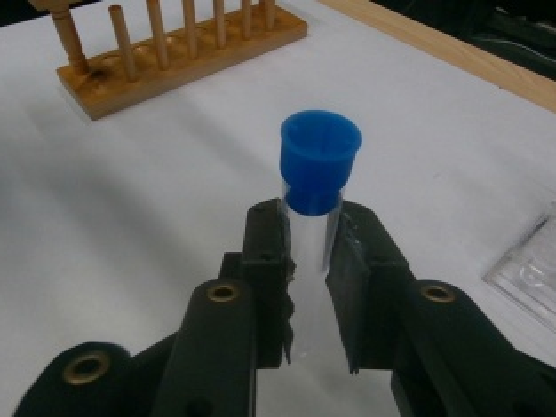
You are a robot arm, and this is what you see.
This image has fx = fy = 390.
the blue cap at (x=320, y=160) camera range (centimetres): 6.2
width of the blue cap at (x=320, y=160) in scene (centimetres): 1.2
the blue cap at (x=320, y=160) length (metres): 0.020
